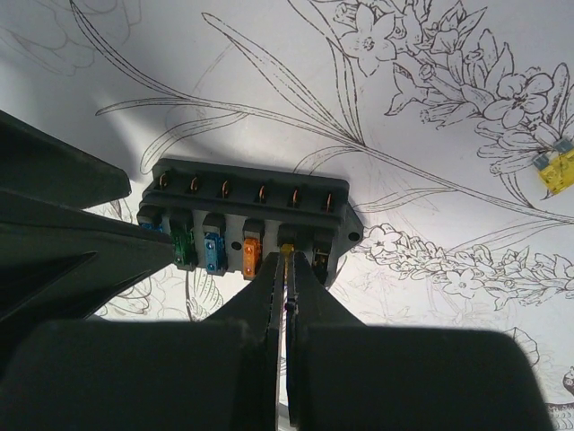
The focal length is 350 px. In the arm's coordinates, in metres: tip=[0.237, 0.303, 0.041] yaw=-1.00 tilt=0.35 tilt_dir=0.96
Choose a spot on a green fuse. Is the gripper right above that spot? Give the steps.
Green fuse: pixel (180, 219)
Where the gripper would land: (280, 247)
Offset right in the picture ~ -0.043 m
Offset up in the picture ~ 0.012 m
Picture right, in the arm's axes = (cos(yaw), sin(yaw)) = (cos(-1.00), sin(-1.00)) = (0.540, -0.841)
Picture up, in the arm's axes = (-sin(yaw), cos(yaw)) = (0.841, 0.540)
Move = offset right * picture right + offset up * picture up = -0.043 * (0.540, -0.841) + 0.012 * (0.841, 0.540) = (-0.013, 0.043) m
New position = tip + move = (0.237, 0.303) + (-0.013, 0.043) = (0.224, 0.346) m
Distance to move = sqrt((-0.013)**2 + 0.043**2) = 0.045 m
Lined up (within 0.02 m)? 0.045 >= 0.02, so no
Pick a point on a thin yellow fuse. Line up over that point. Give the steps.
Thin yellow fuse: pixel (554, 165)
Where the gripper would land: (280, 247)
Offset right in the picture ~ 0.112 m
Offset up in the picture ~ 0.035 m
Picture right, in the arm's axes = (cos(yaw), sin(yaw)) = (cos(-1.00), sin(-1.00)) = (0.540, -0.841)
Picture up, in the arm's axes = (-sin(yaw), cos(yaw)) = (0.841, 0.540)
Move = offset right * picture right + offset up * picture up = 0.112 * (0.540, -0.841) + 0.035 * (0.841, 0.540) = (0.090, -0.075) m
New position = tip + move = (0.237, 0.303) + (0.090, -0.075) = (0.327, 0.228) m
Distance to move = sqrt(0.090**2 + (-0.075)**2) = 0.117 m
Lined up before the move (within 0.02 m)? 0.117 >= 0.02, so no
